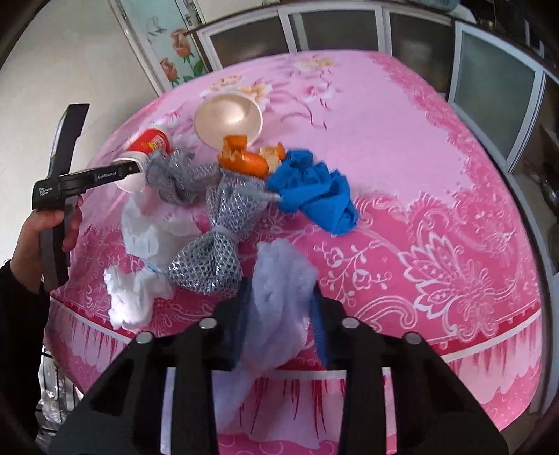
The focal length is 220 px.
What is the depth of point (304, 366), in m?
0.106
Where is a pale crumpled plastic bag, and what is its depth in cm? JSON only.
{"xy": [280, 273], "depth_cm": 10.8}
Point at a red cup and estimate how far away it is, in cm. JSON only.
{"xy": [154, 140], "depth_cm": 22.8}
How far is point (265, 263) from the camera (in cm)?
11.1
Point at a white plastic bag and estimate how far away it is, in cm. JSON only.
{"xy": [140, 242], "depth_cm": 12.0}
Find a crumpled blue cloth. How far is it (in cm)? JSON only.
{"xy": [314, 193], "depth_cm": 13.9}
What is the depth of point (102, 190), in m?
0.284
